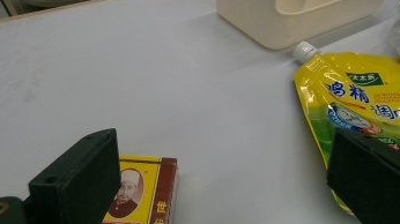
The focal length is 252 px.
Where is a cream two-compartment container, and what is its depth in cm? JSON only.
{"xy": [298, 14], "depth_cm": 25.8}
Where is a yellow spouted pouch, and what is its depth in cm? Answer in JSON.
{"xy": [378, 103], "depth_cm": 23.5}
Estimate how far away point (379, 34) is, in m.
0.330
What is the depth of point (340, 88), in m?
0.240
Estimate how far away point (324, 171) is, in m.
0.192
